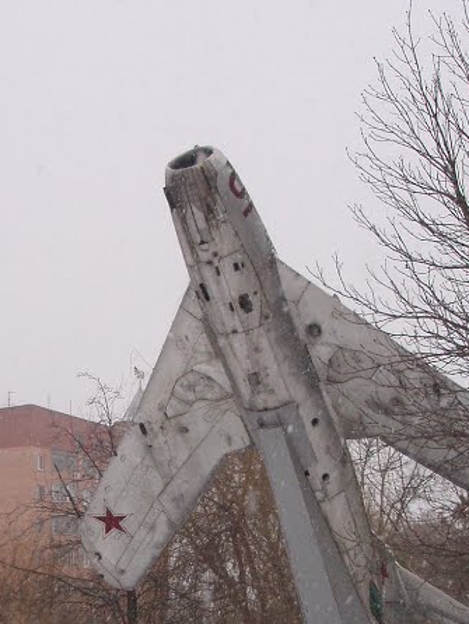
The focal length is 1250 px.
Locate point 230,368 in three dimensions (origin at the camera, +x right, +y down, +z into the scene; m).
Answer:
(-0.06, 0.85, 18.73)

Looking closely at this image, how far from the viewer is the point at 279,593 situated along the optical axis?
1042 inches

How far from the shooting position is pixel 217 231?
17572 mm

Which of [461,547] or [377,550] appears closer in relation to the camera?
[461,547]

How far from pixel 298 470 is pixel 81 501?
13.7 meters

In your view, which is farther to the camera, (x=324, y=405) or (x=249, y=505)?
(x=249, y=505)

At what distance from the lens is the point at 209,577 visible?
98.0 ft

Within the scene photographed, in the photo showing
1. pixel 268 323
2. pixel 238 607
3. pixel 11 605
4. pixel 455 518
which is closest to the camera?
pixel 455 518

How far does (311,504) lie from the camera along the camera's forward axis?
18.8 m

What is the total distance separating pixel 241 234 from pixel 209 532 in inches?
439

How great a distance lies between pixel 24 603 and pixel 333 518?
682 inches

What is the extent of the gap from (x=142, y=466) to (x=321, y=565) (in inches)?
136

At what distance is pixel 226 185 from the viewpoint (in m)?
17.3

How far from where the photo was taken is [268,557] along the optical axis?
2688cm

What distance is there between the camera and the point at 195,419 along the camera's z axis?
65.6 ft

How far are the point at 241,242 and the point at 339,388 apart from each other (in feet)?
10.8

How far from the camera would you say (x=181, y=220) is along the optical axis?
17.5 meters

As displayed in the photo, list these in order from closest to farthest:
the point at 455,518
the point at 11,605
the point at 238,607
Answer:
1. the point at 455,518
2. the point at 238,607
3. the point at 11,605

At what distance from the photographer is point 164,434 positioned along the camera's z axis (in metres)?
20.0

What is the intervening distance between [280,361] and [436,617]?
6.52m

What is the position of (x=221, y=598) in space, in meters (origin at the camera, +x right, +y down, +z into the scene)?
(-0.28, 6.29, 27.06)

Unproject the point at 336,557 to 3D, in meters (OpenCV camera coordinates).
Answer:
(1.56, 3.75, 18.84)

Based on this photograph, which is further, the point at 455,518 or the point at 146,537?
the point at 146,537
